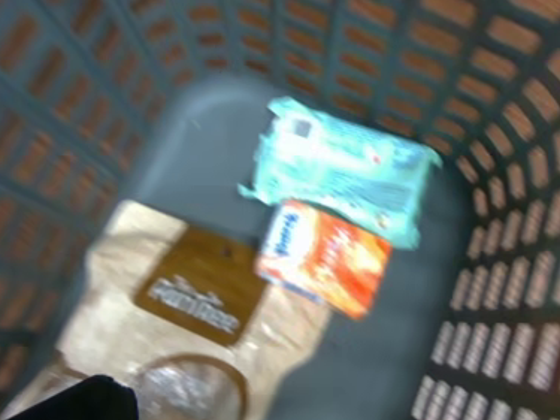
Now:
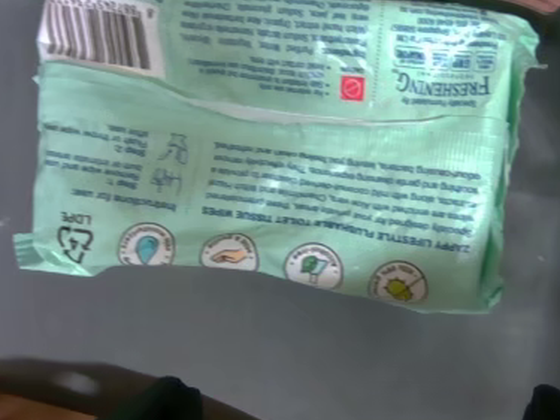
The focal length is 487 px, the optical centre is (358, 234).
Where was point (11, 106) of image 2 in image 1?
[258, 112]
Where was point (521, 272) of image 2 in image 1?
[432, 212]
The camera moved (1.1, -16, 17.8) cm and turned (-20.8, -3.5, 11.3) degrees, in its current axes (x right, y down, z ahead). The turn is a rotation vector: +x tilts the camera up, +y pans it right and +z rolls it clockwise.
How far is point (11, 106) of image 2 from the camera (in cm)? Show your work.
In image 1: (258, 112)
Lens distortion: too large to triangulate
Depth: about 12.6 cm
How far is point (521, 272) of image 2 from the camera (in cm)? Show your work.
In image 1: (432, 212)
Lens distortion: small
Corrected for the turn = (432, 212) rotated by (20.8, 3.5, -11.3) degrees = (446, 4)
Shift in y = 4 - 272 = -268 px
Pixels from centre = 4 - 234 = -230 px
Depth = (focal length * move down - pixels from centre * move ahead) / shift = (487 * (-16) - (-230) * 17.8) / (-268) = (-7792 - (-4094)) / (-268) = -3698 / (-268) = 13.8 cm
